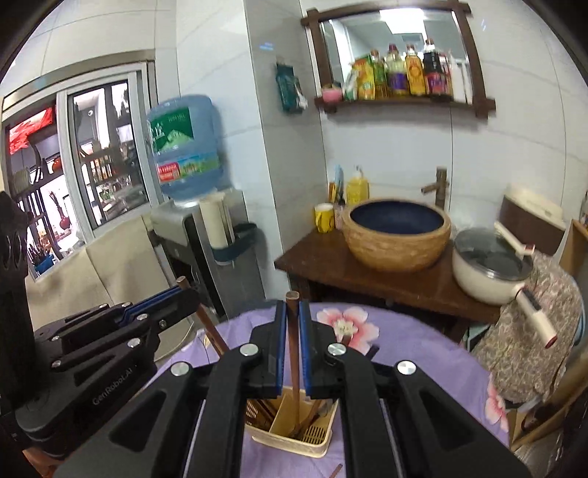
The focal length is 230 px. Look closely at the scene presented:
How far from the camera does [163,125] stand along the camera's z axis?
58.3cm

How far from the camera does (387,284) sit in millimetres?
621

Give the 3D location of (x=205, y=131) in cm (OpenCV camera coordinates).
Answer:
(-31.5, -41.9, 67.9)

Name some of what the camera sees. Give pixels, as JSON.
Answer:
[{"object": "cream utensil holder", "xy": [290, 437]}]

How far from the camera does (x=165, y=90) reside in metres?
0.734

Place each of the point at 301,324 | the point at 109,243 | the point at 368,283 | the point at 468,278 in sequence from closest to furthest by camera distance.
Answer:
the point at 301,324, the point at 468,278, the point at 368,283, the point at 109,243

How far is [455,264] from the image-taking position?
0.522m

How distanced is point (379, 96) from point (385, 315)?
0.768 m

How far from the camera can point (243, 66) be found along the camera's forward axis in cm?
57.1

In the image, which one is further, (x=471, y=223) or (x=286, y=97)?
(x=471, y=223)

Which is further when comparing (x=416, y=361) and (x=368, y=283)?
(x=368, y=283)

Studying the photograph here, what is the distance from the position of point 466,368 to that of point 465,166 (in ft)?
2.448

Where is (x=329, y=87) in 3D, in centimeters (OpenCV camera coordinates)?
(15.1, -67.5, 75.9)

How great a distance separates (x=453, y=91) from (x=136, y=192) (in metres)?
1.367

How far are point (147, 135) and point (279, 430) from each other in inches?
44.13

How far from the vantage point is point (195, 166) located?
0.690 m

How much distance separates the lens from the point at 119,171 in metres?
0.764

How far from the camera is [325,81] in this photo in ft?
2.599
